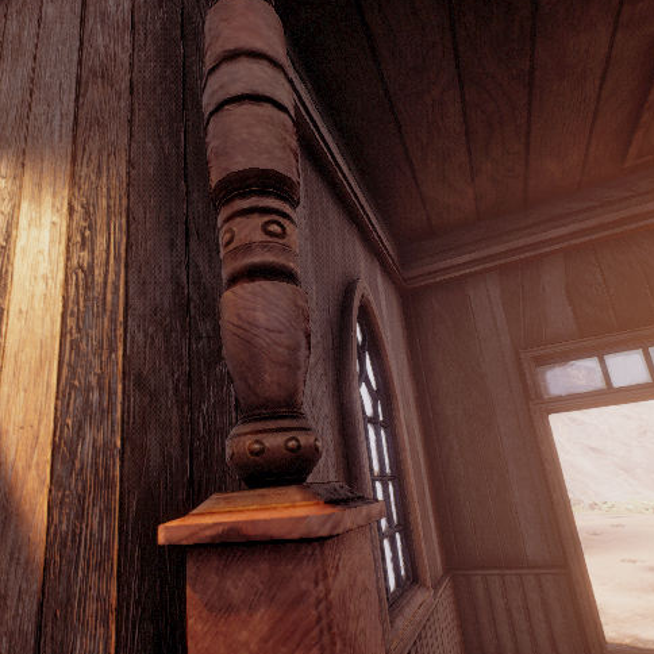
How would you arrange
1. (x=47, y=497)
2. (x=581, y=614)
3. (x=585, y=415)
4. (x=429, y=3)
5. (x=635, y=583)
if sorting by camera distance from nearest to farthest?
(x=47, y=497)
(x=429, y=3)
(x=581, y=614)
(x=635, y=583)
(x=585, y=415)

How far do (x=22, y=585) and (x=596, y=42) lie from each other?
411 cm

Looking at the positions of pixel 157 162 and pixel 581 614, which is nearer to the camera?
pixel 157 162

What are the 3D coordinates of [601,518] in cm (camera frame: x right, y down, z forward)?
(1339, 943, 2129)

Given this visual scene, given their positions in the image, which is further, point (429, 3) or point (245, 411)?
point (429, 3)

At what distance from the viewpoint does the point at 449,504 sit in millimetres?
4237

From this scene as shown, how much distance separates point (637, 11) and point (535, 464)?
3.42 metres

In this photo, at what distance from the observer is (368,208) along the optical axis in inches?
155

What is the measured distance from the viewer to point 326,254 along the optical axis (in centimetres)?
270

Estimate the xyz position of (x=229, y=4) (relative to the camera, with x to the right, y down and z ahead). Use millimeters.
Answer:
(-276, -886, 1259)

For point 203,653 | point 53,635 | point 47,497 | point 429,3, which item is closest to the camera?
point 203,653

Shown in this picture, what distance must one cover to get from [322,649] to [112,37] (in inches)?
67.0

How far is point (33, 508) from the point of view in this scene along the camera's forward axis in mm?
941

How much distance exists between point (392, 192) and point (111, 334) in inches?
146

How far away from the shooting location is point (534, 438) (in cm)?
415

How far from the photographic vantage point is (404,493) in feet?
9.92

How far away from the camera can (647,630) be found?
688cm

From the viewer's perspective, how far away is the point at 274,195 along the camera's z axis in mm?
1073

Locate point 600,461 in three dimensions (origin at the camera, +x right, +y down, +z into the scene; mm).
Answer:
(18751, 9372, 30276)

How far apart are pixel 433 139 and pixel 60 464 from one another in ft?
11.9

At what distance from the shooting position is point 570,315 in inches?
172

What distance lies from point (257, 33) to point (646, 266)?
4.38 metres

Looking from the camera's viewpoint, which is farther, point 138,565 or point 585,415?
point 585,415
